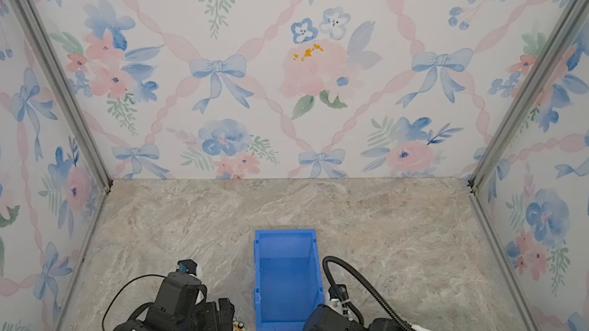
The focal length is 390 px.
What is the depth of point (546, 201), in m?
0.957
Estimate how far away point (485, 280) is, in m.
1.008
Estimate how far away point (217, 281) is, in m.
1.007
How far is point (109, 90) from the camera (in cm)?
101.5
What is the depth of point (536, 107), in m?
0.992
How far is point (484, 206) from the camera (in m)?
1.225
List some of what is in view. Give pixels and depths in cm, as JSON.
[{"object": "blue plastic bin", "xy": [287, 263], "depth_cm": 103.1}]
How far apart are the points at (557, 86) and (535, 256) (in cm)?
41.8
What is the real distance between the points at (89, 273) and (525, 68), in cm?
123.2
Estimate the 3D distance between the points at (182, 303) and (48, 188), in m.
0.573
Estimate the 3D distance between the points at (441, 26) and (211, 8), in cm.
52.8
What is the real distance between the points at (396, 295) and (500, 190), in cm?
50.9
